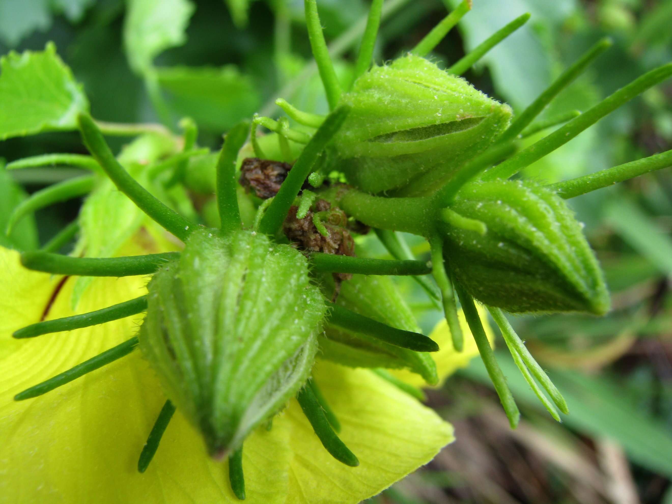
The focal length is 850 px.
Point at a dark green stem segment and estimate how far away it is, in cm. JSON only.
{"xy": [96, 263], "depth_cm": 7.4}
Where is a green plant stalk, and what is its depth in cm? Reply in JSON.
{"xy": [487, 45], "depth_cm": 8.9}
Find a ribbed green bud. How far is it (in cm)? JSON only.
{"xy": [232, 332], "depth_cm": 7.0}
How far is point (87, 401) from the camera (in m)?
0.085
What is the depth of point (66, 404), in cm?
8.5
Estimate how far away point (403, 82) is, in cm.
8.4
